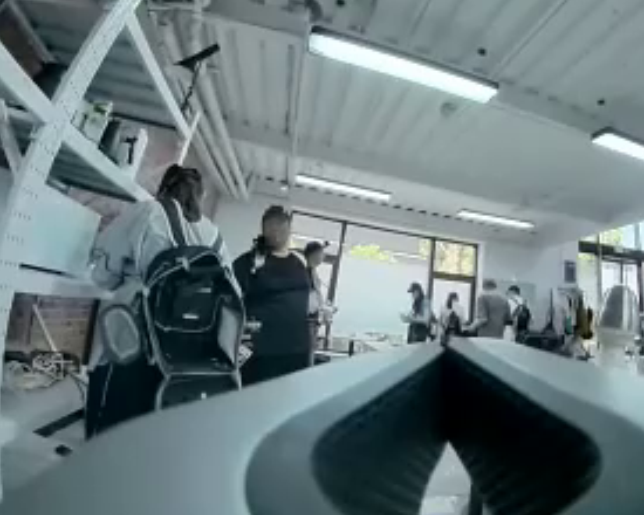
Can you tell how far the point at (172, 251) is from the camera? 119.5 centimeters.
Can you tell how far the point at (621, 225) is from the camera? 351.5 centimeters.
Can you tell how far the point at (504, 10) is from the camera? 153.3 centimeters.
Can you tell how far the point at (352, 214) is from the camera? 501.7 centimeters.
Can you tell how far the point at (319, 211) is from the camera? 509.5 centimeters.
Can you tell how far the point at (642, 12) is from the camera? 112.7 centimeters.
